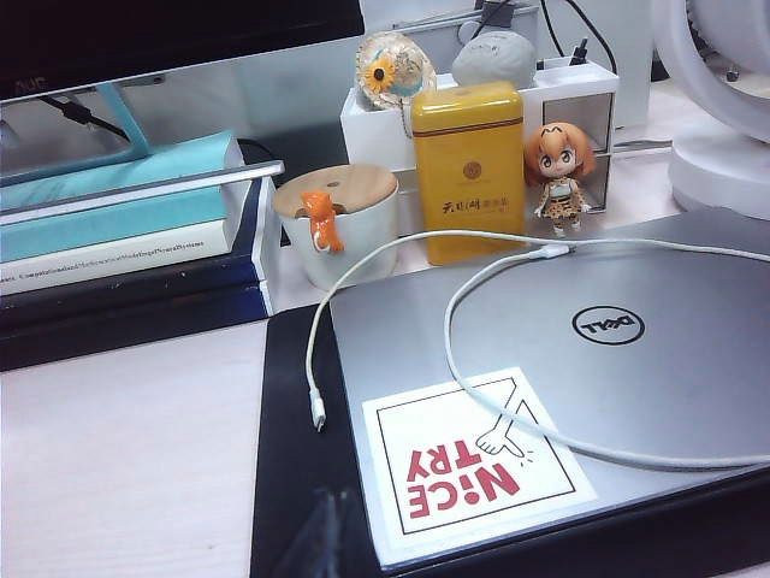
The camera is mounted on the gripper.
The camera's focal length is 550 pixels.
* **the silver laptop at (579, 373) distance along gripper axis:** 172 millimetres
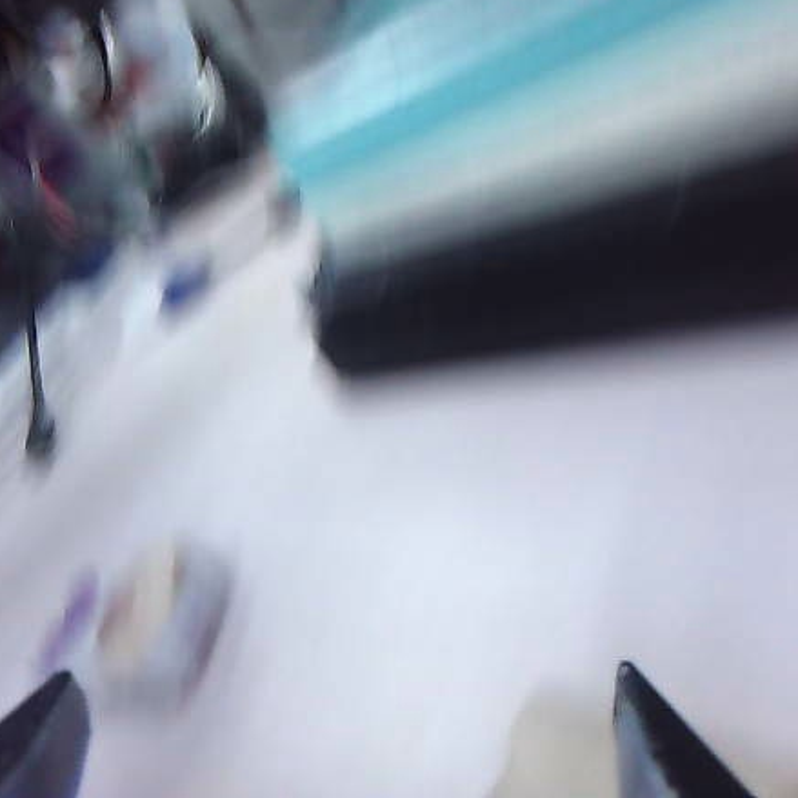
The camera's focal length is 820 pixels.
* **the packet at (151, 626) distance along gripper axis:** 155 millimetres
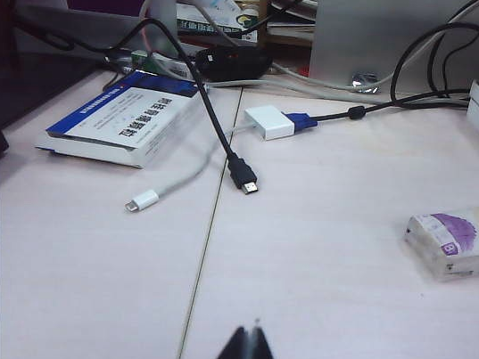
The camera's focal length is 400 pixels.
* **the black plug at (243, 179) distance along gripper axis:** 268 millimetres
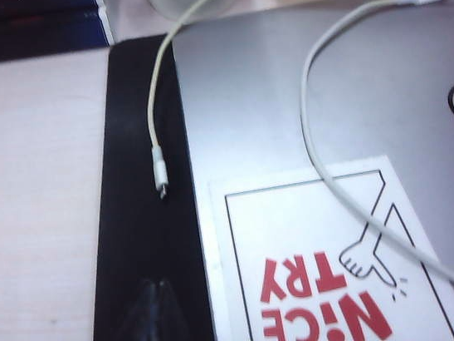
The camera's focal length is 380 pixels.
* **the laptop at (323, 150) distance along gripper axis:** 105 millimetres
